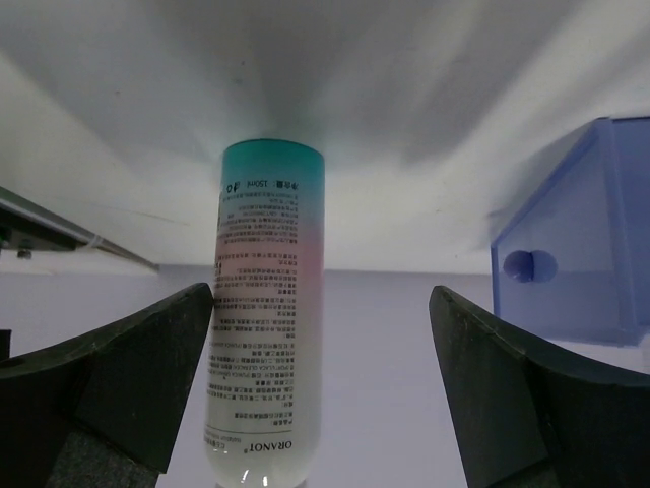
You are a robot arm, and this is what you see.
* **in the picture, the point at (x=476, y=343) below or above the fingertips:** below
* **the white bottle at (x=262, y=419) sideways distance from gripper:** 17mm to the left
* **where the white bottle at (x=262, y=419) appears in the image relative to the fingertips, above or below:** below
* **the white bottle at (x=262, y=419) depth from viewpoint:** 131mm
